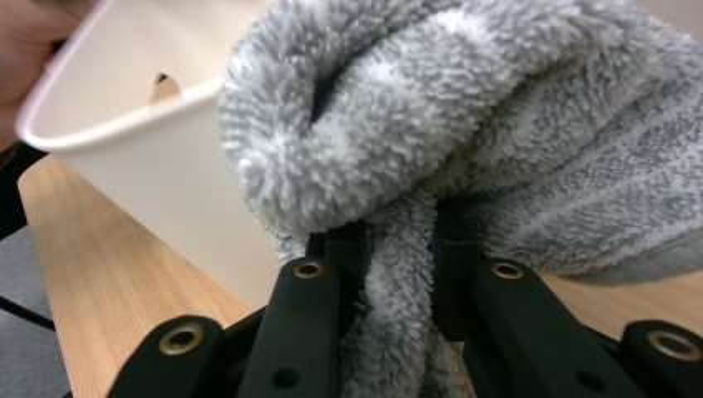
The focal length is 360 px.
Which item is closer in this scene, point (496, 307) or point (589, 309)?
point (496, 307)

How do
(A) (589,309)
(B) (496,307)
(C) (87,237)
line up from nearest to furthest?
(B) (496,307) → (A) (589,309) → (C) (87,237)

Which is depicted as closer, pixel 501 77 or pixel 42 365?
pixel 501 77

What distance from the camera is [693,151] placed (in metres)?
0.081

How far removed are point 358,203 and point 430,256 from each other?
0.070ft

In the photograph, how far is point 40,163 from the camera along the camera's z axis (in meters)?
0.408

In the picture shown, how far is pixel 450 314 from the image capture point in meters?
0.080

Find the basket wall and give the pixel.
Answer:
(166,181)

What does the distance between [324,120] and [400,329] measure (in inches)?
1.78

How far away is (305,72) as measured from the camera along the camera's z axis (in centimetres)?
7.0

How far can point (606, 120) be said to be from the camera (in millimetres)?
79

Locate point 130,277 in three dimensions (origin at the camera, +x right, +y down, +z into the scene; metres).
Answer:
(-0.159, 0.056, 0.258)

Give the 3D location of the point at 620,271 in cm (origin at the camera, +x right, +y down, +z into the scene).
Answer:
(6.9, 1.8, 9.0)

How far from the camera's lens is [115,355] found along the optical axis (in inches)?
8.62

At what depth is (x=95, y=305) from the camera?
0.818ft

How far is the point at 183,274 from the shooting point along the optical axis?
0.247 meters

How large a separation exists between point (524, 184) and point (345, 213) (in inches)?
1.97

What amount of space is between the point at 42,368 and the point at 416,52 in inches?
57.78
